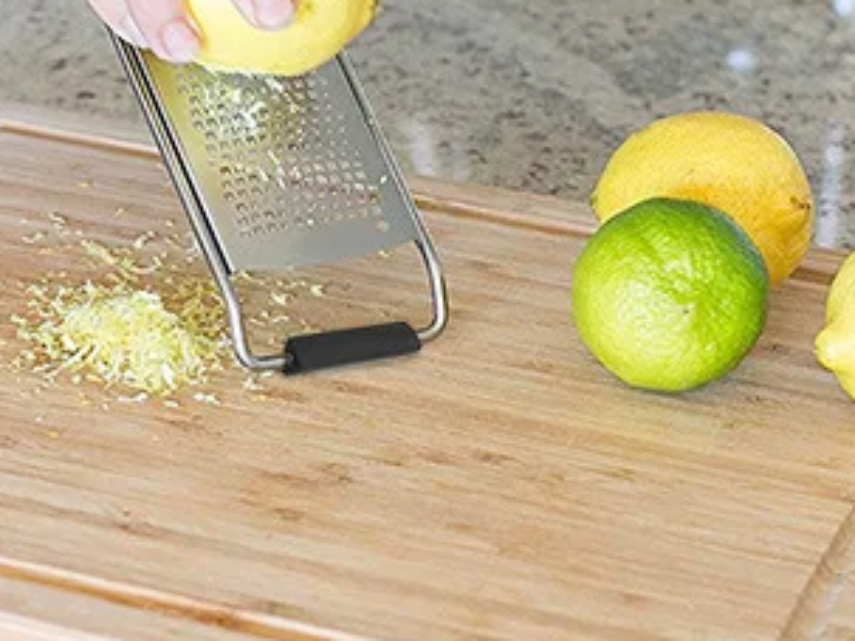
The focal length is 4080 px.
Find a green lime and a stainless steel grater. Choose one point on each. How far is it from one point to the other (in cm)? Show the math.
Green lime: pixel (670, 295), depth: about 113.2 cm
Stainless steel grater: pixel (261, 145), depth: about 121.9 cm
Gap in the image plane: about 12.0 cm
Depth gap = 121.9 - 113.2 = 8.7 cm
Total distance = sqrt(gap in the image plane^2 + depth gap^2) = sqrt(12.0^2 + 8.7^2) = 14.8 cm
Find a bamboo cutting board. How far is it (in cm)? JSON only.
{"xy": [303, 498], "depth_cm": 110.3}
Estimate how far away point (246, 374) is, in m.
1.173
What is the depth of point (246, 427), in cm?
114.0
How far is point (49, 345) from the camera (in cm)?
118.4
